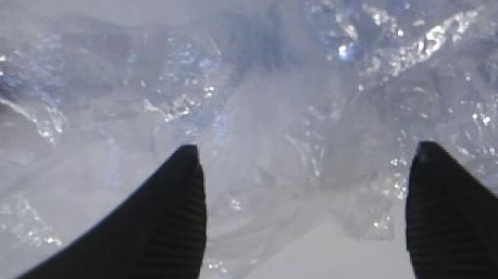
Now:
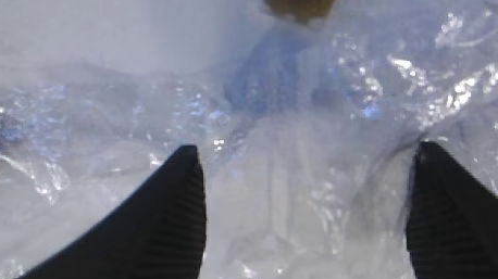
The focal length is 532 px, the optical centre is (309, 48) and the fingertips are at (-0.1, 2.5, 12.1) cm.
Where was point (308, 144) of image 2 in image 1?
[289, 85]
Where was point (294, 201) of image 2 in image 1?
[276, 137]
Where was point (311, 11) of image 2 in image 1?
out of view
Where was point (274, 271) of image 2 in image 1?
[260, 204]
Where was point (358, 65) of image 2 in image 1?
[334, 13]
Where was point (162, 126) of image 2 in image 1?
[155, 74]
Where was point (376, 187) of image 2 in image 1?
[351, 124]
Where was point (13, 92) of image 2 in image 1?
[13, 42]
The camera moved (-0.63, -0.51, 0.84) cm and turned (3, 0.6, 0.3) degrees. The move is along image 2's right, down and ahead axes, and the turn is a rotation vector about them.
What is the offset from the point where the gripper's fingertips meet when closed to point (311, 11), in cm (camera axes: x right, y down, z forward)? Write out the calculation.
Match in image 1: out of view, so can't triangulate
Depth ≈ 10.8 cm
Right of the camera = (x - centre x) * depth / focal length = (311 - 309) * 10.8 / 532 = 0.0 cm
Down from the camera = (y - centre y) * depth / focal length = (11 - 48) * 10.8 / 532 = -0.8 cm
Offset = (right, down, depth) - fingertips = (0.0, -0.8, 10.8) - (-0.1, 2.5, 12.1) = (0.1, -3.3, -1.3) cm
Between the fingers? no
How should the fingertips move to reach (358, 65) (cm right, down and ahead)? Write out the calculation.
Match in image 1: (334, 13)
Lens distortion: small
Corrected for the turn = (334, 13) rotated by (-3, -0.6, -0.3) degrees = (328, 41)
Shift in x = 328 - 358 = -30 px
Pixels from centre = 328 - 309 = 19 px
Depth = (focal length * move right - pixels from centre * move ahead) / shift = (532 * (-0.63) - 19 * 0.84) / (-30) = (-335.16 - 15.96) / (-30) = -351.12 / (-30) = 11.7 cm
Right of the camera = (x - centre x) * depth / focal length = (358 - 309) * 11.7 / 532 = 1.1 cm
Down from the camera = (y - centre y) * depth / focal length = (65 - 48) * 11.7 / 532 = 0.4 cm
Offset = (right, down, depth) - fingertips = (1.1, 0.4, 11.7) - (-0.1, 2.5, 12.1) = (1.2, -2.1, -0.4) cm
Between the fingers? no
